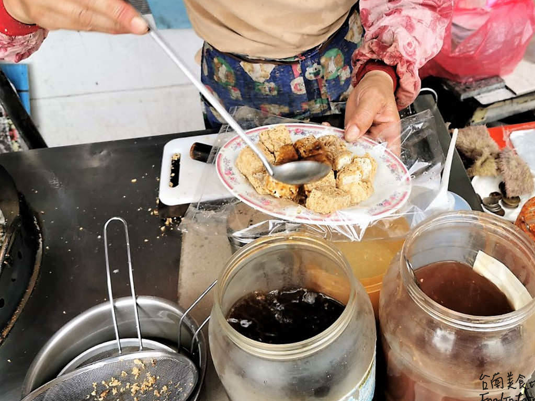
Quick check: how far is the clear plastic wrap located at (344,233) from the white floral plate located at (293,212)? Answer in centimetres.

about 6.6 centimeters

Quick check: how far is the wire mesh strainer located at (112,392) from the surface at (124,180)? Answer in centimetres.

about 35.0 centimeters

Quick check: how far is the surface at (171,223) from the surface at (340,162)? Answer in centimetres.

about 23.5 centimeters

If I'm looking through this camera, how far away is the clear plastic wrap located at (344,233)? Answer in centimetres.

about 74.2 centimeters

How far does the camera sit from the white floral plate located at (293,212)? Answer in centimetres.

about 76.5 centimeters

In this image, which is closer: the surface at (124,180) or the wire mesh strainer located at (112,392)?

the wire mesh strainer located at (112,392)

